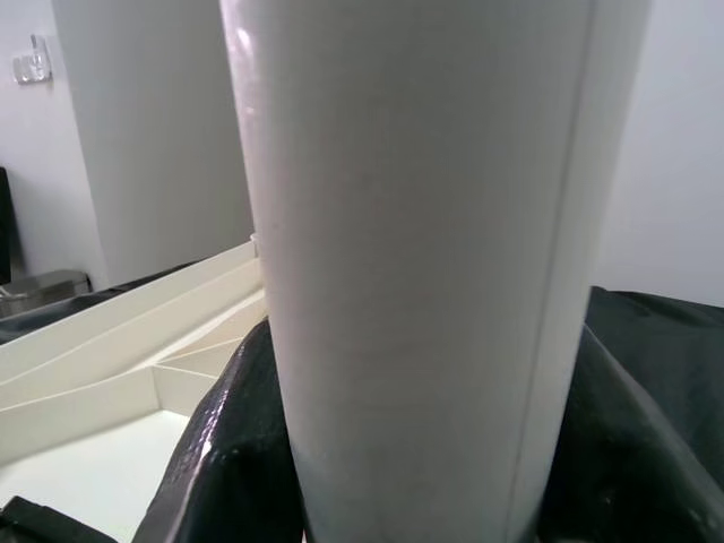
Check whether the distance from the camera to pixel (428, 163) is below 5 inches. Return a boolean.
true

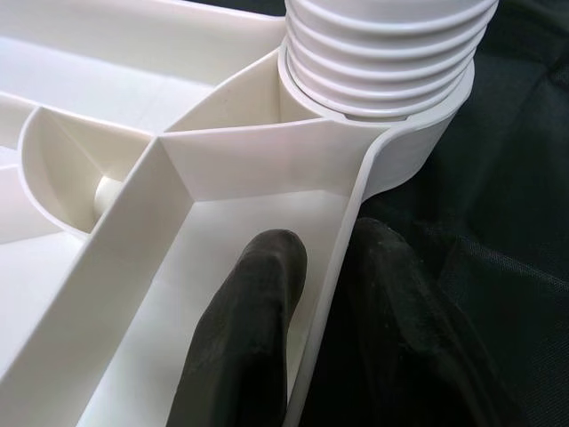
Check whether the distance from the camera to pixel (529, 332) is below 2 inches. Return a boolean.
false

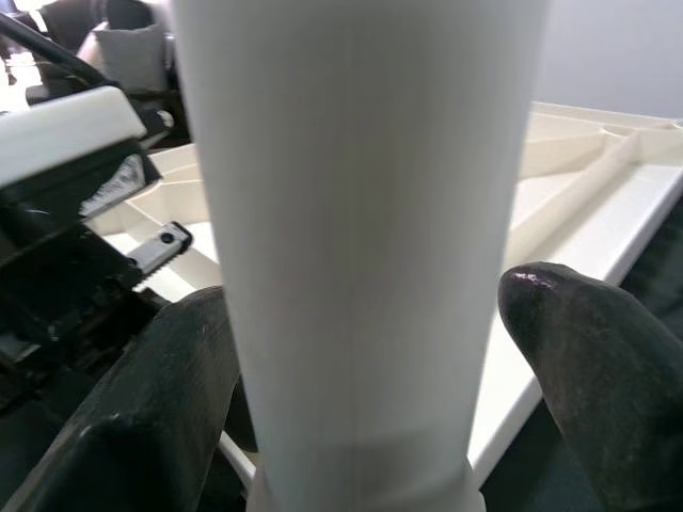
Check whether the distance from the camera to pixel (346, 356) is below 5 inches. Return a boolean.
true

